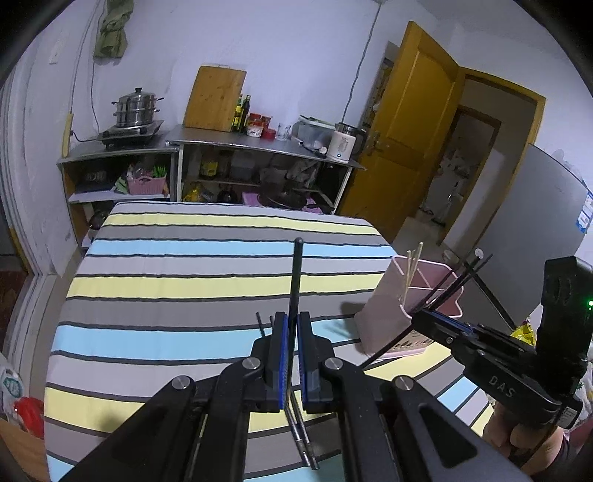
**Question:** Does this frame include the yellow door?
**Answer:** yes

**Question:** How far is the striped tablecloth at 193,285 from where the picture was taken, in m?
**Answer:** 0.35

